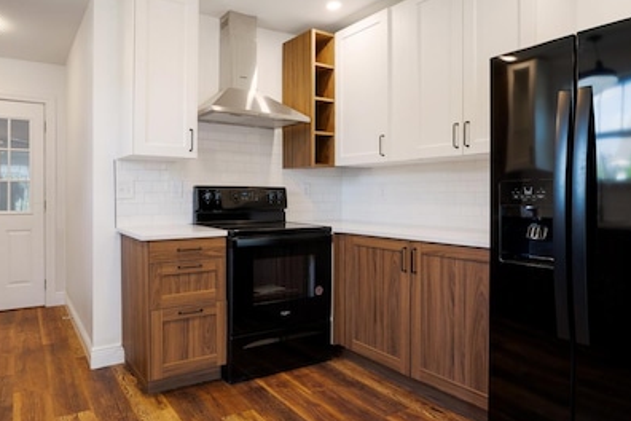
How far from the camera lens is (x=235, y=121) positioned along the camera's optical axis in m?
3.39

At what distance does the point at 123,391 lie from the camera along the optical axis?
2.57 m

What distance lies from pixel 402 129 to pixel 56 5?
257 cm

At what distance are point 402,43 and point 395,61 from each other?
111 mm

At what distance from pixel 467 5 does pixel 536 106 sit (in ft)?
3.30

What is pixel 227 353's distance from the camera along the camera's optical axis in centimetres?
274

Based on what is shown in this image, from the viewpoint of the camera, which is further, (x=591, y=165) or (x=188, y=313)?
(x=188, y=313)

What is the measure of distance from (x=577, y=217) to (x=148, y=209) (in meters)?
2.54

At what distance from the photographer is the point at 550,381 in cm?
179

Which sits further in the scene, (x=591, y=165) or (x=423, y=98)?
(x=423, y=98)

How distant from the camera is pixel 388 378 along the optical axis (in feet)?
9.53

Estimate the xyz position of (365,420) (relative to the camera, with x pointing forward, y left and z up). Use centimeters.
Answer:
(237, -25, -108)

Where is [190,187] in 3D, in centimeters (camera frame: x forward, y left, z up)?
(328, 93, 17)

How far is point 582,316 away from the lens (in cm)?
169

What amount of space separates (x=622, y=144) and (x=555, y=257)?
0.44 m

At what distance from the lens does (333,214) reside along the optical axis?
3943mm

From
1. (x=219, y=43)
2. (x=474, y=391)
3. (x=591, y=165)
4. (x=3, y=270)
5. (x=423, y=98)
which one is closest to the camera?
(x=591, y=165)

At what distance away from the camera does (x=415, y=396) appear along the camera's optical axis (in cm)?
268

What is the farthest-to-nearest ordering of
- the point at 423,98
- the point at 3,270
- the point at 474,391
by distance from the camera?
1. the point at 3,270
2. the point at 423,98
3. the point at 474,391

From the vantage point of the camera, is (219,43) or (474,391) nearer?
(474,391)

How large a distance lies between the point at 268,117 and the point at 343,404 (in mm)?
1902

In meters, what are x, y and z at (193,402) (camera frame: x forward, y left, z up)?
(2.47, 0.69, -1.07)

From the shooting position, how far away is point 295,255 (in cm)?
298
